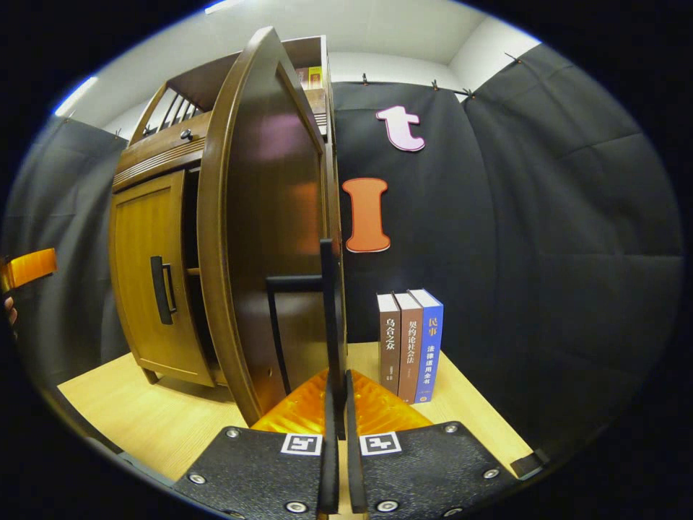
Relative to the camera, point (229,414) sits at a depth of 24 centimeters.
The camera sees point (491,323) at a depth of 69 centimeters.
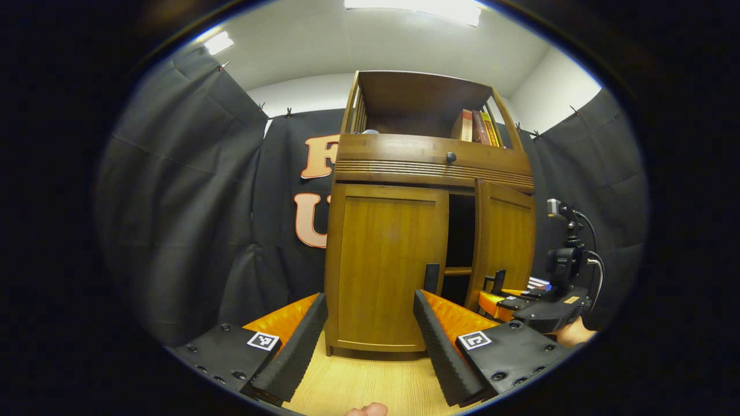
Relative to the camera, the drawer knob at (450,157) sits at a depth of 40 centimeters.
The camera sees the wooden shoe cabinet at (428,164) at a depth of 43 centimeters.
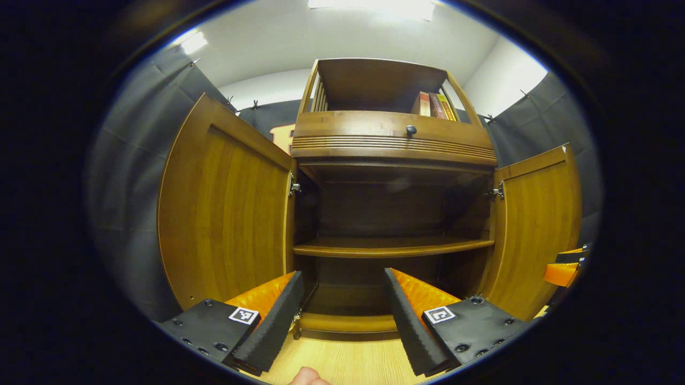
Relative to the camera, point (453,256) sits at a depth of 55 centimeters.
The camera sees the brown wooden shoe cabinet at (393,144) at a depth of 37 centimeters.
